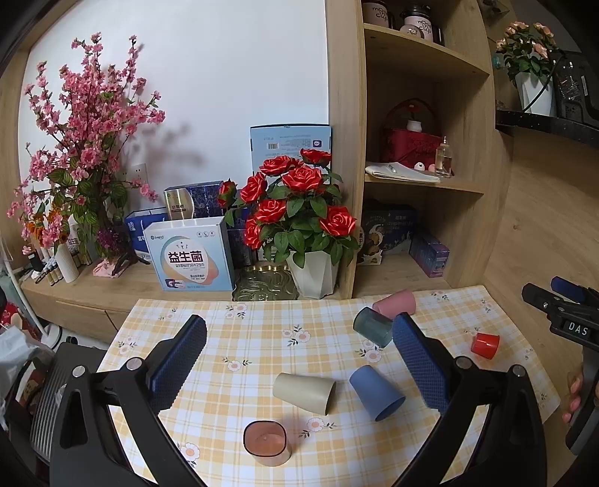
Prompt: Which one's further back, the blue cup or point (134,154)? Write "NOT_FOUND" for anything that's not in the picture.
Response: Point (134,154).

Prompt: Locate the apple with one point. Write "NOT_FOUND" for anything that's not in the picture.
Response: NOT_FOUND

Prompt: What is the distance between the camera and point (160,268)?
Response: 67.1 cm.

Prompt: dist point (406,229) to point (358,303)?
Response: 43.0 cm.

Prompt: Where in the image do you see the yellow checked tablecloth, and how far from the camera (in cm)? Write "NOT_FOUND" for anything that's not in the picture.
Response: (262,337), 52.3 cm

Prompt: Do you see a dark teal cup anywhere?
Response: Yes.

